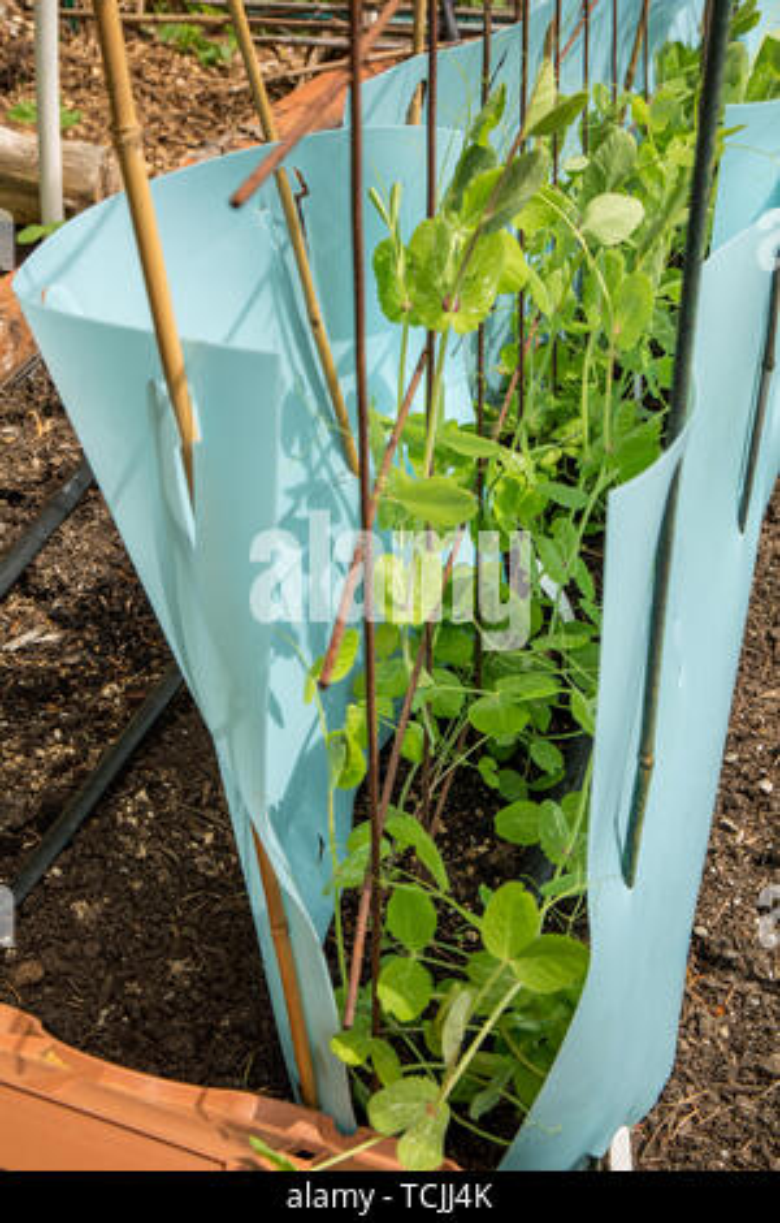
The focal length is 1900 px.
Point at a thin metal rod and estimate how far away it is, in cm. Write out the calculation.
Position in the image: (386, 802)
Opposite edges: (344, 1026), (458, 537)
Size in the image = sqrt((458 - 344)^2 + (1026 - 537)^2) = 502 px
Actual size: about 29.0 cm
Distance = focal length * actual size / size in the image = 1900 * 29.0 / 502 = 109.8 cm
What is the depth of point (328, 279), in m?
1.367
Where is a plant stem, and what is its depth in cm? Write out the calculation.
Position in the image: (435, 404)
Opposite edges: (427, 474), (448, 326)
Size in the image = sqrt((448 - 427)^2 + (474 - 326)^2) = 149 px
Actual size: about 9.7 cm
Distance = focal length * actual size / size in the image = 1900 * 9.7 / 149 = 123.7 cm
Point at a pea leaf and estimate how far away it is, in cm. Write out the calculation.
Position in the image: (477, 284)
Opposite edges: (458, 334), (497, 235)
Size in the image = sqrt((497 - 458)^2 + (334 - 235)^2) = 106 px
Actual size: about 6.0 cm
Distance = focal length * actual size / size in the image = 1900 * 6.0 / 106 = 107.5 cm
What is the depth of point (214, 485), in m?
0.950
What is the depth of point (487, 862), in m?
1.421
